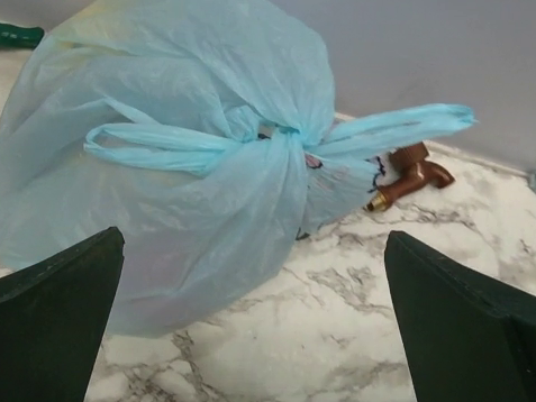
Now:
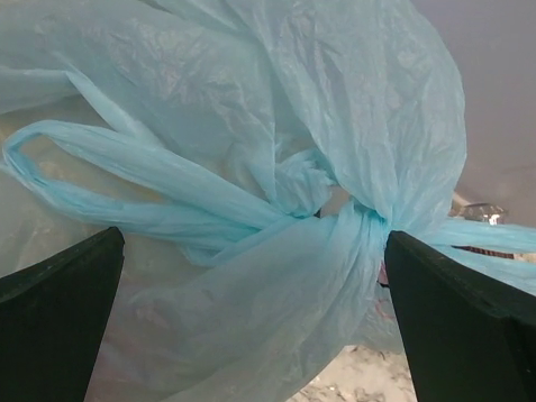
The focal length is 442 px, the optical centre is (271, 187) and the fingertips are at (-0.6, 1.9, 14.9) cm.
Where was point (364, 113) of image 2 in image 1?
[261, 74]
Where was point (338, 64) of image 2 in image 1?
[238, 54]
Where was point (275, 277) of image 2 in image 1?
[242, 171]
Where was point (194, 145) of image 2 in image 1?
[180, 117]
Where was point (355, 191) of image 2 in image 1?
[273, 118]
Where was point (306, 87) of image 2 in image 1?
[226, 70]
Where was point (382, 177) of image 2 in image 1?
[285, 106]
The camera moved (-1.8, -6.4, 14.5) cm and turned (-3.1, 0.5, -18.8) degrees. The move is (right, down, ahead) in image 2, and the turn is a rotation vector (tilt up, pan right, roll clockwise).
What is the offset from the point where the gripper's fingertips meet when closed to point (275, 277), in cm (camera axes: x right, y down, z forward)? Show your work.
Match in image 1: (242, 171)
Lens distortion: small
Without the rotation = (242, 171) rotated by (3.1, -0.5, 18.8) degrees = (249, 138)
Parallax in y = 138 − 277 = -139 px
Pixels from centre = 138 − 187 = -49 px
Depth = (focal length × move down − pixels from centre × move ahead) / parallax = (442 × (-6.4) − (-49) × 14.5) / (-139) = (-2828.8 − (-710.5)) / (-139) = -2118.3 / (-139) = 15.2 cm
Right of the camera = (x − centre x) × depth / focal length = (275 − 271) × 15.2 / 442 = 0.1 cm
Down from the camera = (y − centre y) × depth / focal length = (277 − 187) × 15.2 / 442 = 3.1 cm
Offset = (right, down, depth) − fingertips = (0.1, 3.1, 15.2) − (-0.6, 1.9, 14.9) = (0.7, 1.2, 0.3) cm
Between the fingers? maybe
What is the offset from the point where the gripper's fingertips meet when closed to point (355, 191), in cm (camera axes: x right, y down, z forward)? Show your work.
Match in image 1: (273, 118)
Lens distortion: small
Without the rotation = (273, 118) rotated by (3.1, -0.5, 18.8) degrees = (295, 97)
Parallax in y = 97 − 191 = -94 px
Pixels from centre = 97 − 187 = -90 px
Depth = (focal length × move down − pixels from centre × move ahead) / parallax = (442 × (-6.4) − (-90) × 14.5) / (-94) = (-2828.8 − (-1305)) / (-94) = -1523.8 / (-94) = 16.2 cm
Right of the camera = (x − centre x) × depth / focal length = (355 − 271) × 16.2 / 442 = 3.1 cm
Down from the camera = (y − centre y) × depth / focal length = (191 − 187) × 16.2 / 442 = 0.1 cm
Offset = (right, down, depth) − fingertips = (3.1, 0.1, 16.2) − (-0.6, 1.9, 14.9) = (3.7, -1.8, 1.3) cm
Between the fingers? no
